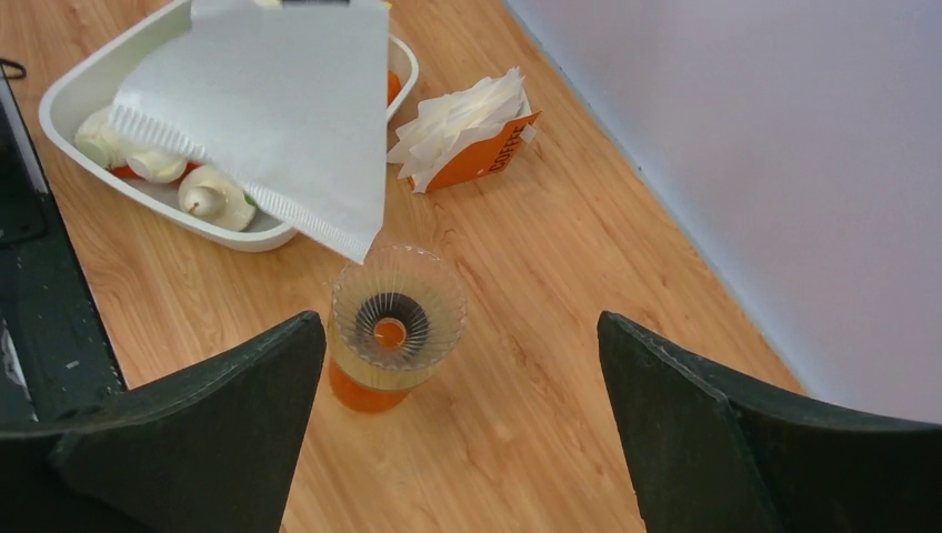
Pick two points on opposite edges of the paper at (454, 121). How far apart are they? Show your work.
Physical size: about 18.1 cm
Edges: (401, 164), (519, 70)
Size in the image = sqrt((519 - 401)^2 + (164 - 70)^2) = 151 px
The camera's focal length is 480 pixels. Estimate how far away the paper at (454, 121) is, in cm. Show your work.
Depth = focal length * physical size / size in the image = 480 * 18.1 / 151 = 57.5 cm
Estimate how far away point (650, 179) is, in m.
0.753
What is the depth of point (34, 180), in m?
0.491
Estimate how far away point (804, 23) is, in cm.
52.3
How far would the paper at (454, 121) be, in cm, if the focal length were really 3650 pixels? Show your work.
Depth = focal length * physical size / size in the image = 3650 * 18.1 / 151 = 437.5 cm
